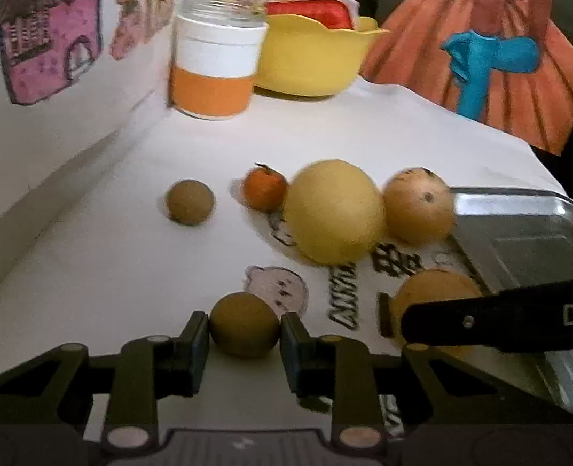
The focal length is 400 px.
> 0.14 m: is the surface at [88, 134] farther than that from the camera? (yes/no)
yes
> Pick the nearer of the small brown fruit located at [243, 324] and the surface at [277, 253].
Pretty sure it's the small brown fruit located at [243, 324].
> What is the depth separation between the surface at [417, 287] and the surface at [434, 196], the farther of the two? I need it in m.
0.063 m.
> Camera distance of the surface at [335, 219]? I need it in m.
Maybe 0.197 m.
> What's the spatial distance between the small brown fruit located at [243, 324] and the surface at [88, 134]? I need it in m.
Approximately 0.146 m.
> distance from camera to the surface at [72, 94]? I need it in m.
The depth is 0.178 m.
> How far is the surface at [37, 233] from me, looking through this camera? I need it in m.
That's 0.187 m.
